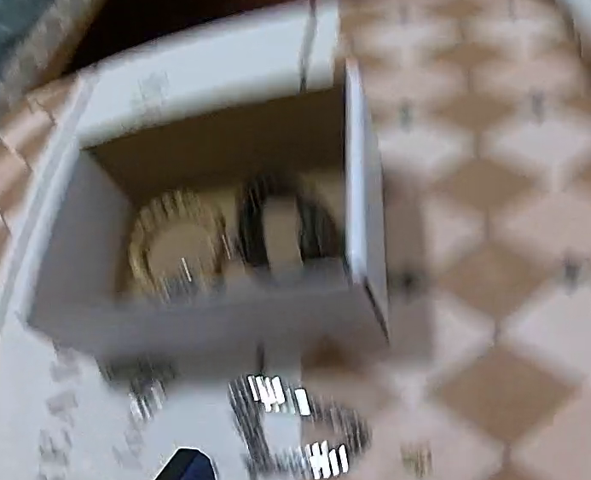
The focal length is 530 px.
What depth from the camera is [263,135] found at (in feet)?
0.991

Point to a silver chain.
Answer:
[297,426]

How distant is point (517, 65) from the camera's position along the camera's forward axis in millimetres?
328

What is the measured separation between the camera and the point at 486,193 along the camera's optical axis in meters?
0.280

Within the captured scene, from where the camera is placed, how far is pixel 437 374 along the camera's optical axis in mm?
235

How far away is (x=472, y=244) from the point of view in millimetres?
266

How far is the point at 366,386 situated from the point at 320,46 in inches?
10.69

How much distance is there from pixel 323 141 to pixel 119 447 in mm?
208

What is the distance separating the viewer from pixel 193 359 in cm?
28.2

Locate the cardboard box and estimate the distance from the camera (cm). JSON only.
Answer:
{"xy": [213, 318], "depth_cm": 23.4}

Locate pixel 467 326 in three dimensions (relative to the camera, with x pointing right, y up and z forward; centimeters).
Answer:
(8.3, -4.1, 24.2)

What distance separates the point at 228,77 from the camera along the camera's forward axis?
1.350ft

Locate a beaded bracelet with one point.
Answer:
[174, 241]

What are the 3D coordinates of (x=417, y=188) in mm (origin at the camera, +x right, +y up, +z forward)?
(69, 30, 296)

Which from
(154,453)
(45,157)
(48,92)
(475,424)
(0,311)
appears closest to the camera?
(475,424)

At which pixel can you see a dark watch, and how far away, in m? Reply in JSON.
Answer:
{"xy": [281, 221], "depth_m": 0.310}

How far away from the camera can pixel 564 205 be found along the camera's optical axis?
0.851 feet

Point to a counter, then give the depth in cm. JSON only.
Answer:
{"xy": [546, 327], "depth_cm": 22.9}

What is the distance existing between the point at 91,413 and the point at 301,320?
152 millimetres

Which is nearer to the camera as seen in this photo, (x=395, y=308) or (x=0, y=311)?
(x=395, y=308)

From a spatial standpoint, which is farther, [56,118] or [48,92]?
[48,92]

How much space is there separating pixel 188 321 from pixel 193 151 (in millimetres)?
120
